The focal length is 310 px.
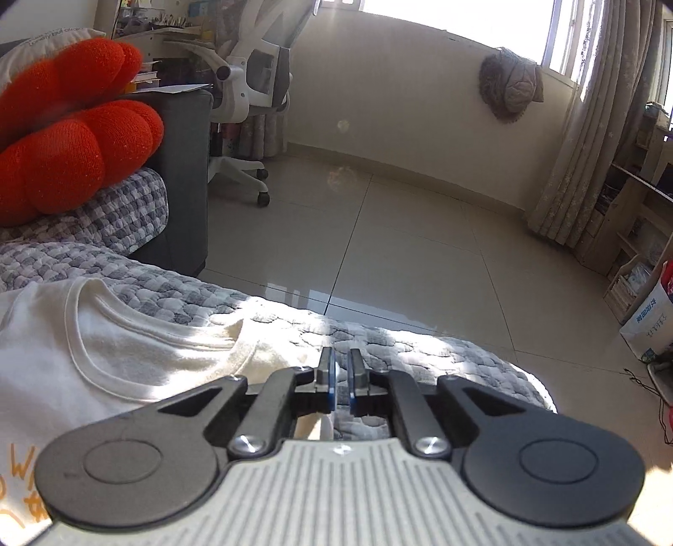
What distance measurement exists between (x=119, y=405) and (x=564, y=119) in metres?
2.359

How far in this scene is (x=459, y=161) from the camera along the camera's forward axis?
6.009 feet

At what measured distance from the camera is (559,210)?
5.184ft

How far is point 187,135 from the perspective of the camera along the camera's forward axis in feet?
1.881

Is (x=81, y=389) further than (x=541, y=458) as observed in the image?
Yes

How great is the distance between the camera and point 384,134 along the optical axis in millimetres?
1844

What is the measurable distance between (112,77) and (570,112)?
218.6 cm

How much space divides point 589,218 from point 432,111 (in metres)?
1.246

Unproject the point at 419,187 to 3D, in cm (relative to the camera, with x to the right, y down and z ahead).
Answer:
(51.8, -59.5, 194.3)

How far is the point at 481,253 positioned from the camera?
4.545ft

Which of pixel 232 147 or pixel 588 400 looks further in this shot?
pixel 232 147

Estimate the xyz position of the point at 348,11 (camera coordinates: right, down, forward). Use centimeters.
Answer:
(5.5, -168.5, 143.6)

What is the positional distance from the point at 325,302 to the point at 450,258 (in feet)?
2.143

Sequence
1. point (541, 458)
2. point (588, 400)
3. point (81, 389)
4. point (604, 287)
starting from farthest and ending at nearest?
1. point (604, 287)
2. point (588, 400)
3. point (81, 389)
4. point (541, 458)

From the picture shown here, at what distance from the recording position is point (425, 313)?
954 mm

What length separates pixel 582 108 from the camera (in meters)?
1.208

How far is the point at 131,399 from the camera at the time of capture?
14.7cm

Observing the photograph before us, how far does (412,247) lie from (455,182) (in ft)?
3.037

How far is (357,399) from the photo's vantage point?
0.089 metres

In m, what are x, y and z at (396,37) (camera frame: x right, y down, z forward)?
(0.352, -1.494, 1.483)

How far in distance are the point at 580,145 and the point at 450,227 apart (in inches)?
41.11

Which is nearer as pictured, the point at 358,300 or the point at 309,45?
the point at 358,300

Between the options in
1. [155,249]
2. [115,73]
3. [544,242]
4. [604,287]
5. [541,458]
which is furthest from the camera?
[544,242]
